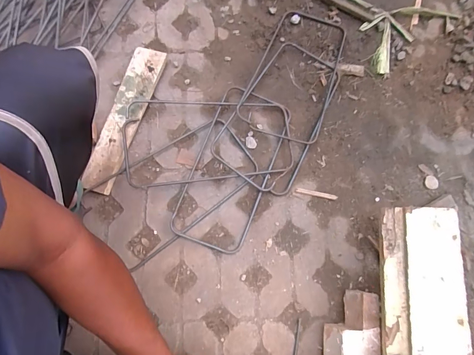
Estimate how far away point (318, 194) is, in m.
0.675
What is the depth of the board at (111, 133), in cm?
70.4
